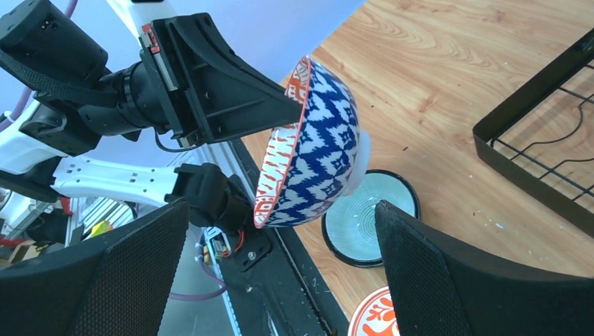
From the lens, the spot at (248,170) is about 25in away.
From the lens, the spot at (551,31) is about 17in away.
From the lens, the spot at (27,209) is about 43in away.
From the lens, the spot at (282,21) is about 28in away.
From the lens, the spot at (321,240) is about 19in away.
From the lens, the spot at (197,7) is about 25in away.
